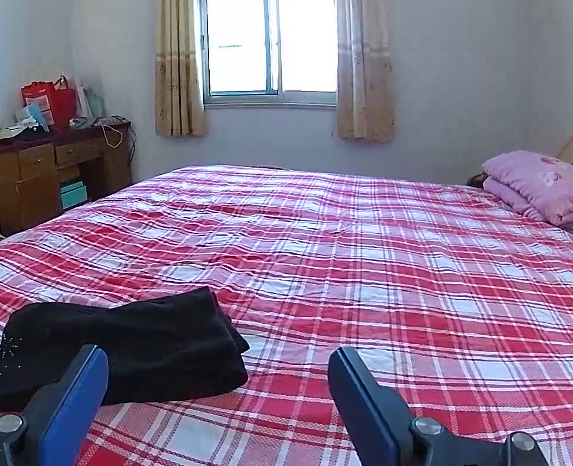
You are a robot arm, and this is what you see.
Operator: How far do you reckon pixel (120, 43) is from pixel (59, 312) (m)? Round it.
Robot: 2.7 m
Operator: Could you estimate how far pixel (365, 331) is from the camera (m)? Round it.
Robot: 0.5 m
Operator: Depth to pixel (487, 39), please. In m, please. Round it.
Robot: 1.9 m
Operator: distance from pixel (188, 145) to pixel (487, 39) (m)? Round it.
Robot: 2.3 m
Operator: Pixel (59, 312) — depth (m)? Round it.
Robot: 0.4 m
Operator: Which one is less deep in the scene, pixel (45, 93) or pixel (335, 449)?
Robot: pixel (335, 449)
